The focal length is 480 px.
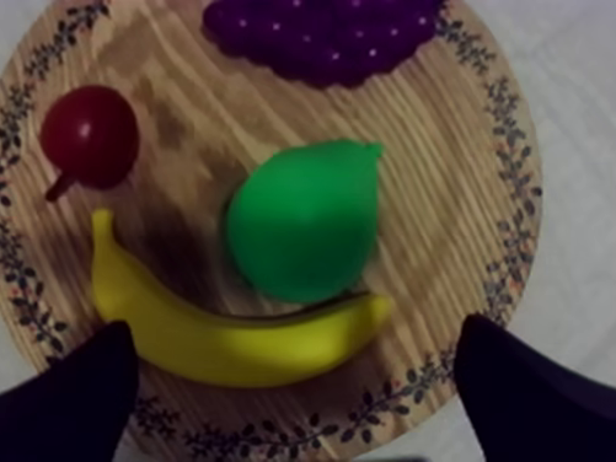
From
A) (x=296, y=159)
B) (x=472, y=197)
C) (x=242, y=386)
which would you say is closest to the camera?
(x=296, y=159)

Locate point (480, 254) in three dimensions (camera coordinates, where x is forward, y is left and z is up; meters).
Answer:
(0.256, -0.097, -0.013)

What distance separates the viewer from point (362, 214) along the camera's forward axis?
0.205m

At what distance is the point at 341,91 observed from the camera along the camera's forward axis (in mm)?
262

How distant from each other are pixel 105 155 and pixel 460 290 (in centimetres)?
20.0

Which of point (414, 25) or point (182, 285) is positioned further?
point (182, 285)

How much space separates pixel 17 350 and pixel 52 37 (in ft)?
0.627

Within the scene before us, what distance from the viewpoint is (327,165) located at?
0.200 m

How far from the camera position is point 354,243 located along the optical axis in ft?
0.668

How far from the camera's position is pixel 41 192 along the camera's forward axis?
9.37 inches

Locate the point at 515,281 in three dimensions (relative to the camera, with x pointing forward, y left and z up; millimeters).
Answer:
(254, -119, -29)

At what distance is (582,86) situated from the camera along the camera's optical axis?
280 mm

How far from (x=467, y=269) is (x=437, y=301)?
25 mm

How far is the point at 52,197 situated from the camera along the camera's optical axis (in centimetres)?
23.9

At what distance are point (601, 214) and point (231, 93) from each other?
0.819 ft

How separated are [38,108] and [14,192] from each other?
5.1cm

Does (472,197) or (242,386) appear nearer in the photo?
(242,386)

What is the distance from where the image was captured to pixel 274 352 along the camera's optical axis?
8.57 inches

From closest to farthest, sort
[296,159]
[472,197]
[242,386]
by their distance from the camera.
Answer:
[296,159]
[242,386]
[472,197]

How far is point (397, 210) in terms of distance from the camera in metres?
0.259

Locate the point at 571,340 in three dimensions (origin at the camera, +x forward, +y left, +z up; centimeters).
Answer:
(26.9, -17.1, -7.1)

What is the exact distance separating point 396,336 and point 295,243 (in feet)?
0.302

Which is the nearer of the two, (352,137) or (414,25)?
(414,25)
